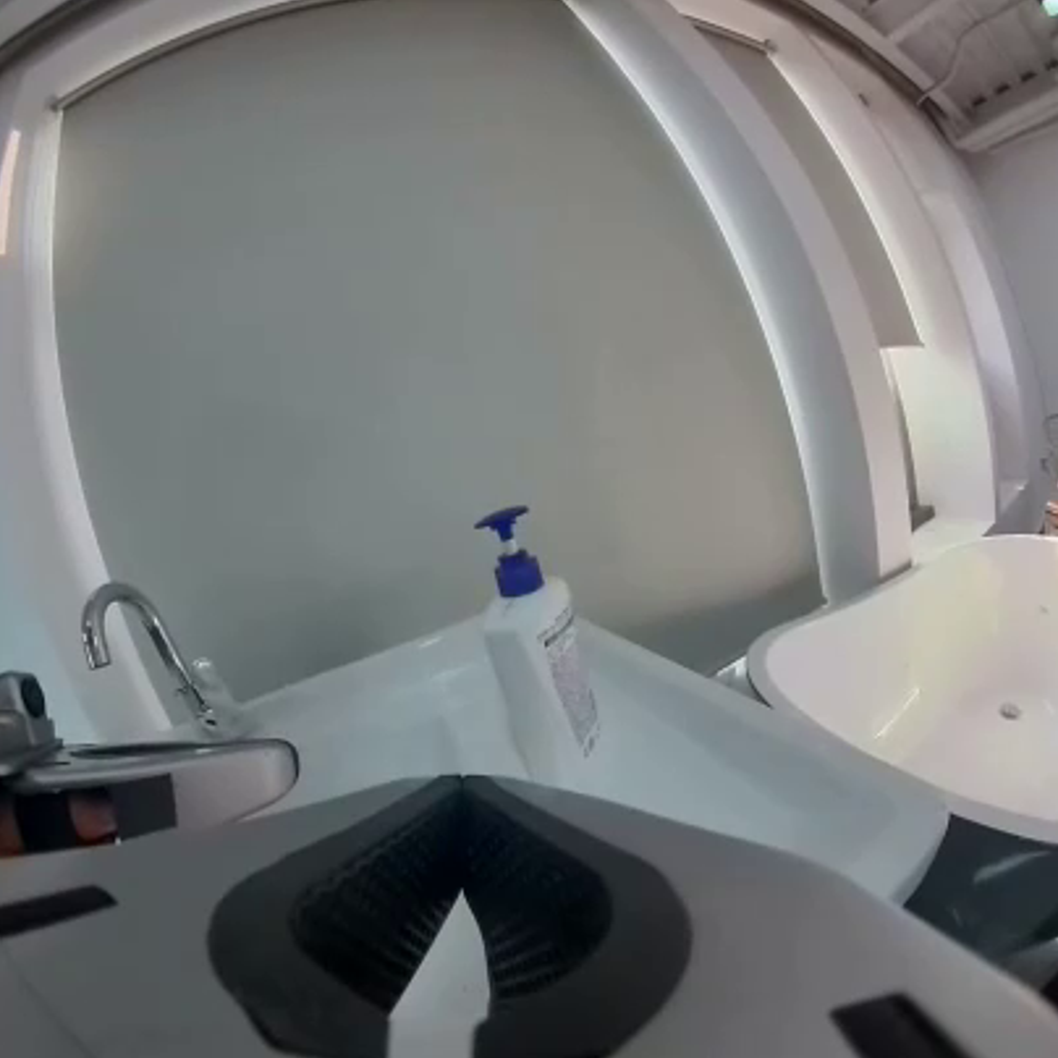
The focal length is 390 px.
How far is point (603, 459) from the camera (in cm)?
71.3
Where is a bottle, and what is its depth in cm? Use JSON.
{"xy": [530, 629], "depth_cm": 22.9}
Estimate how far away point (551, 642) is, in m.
0.236
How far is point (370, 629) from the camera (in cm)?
67.4
